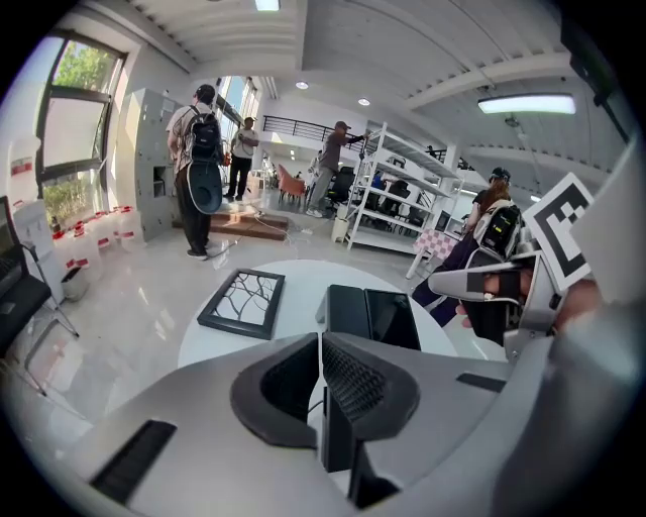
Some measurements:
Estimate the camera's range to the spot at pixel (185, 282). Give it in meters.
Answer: approx. 1.05 m
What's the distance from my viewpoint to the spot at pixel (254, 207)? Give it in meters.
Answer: approx. 2.60 m
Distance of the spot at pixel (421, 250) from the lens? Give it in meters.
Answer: approx. 1.80 m
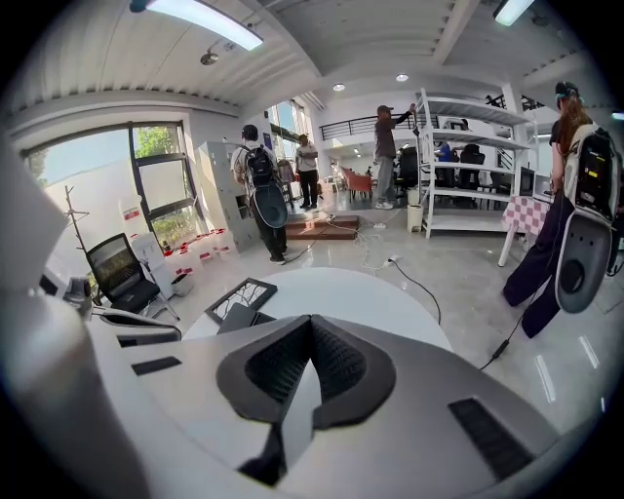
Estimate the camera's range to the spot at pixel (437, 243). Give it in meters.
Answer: approx. 1.66 m
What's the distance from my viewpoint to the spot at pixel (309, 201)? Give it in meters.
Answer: approx. 3.70 m
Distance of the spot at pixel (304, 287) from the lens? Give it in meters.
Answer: approx. 0.35 m
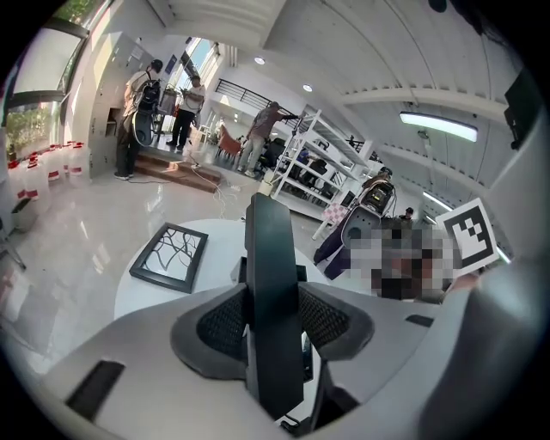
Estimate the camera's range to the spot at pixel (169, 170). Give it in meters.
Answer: approx. 1.73 m
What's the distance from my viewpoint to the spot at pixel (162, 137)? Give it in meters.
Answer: approx. 2.79 m
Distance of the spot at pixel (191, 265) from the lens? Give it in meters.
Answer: approx. 0.22 m
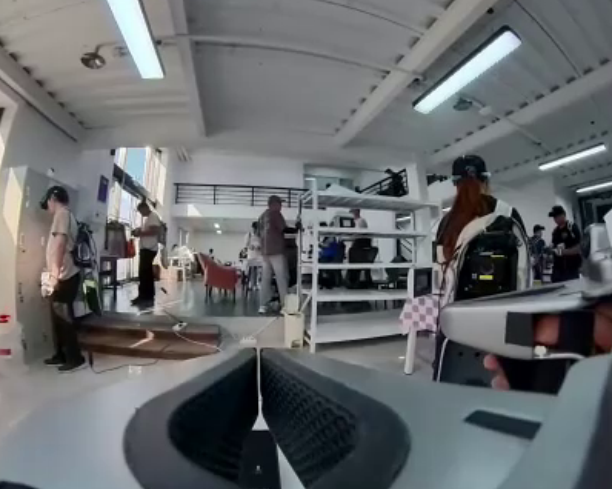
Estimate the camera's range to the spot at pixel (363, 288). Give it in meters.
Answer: approx. 3.66 m
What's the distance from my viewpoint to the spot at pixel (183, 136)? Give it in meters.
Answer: approx. 2.68 m
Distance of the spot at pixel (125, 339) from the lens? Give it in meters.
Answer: approx. 2.01 m
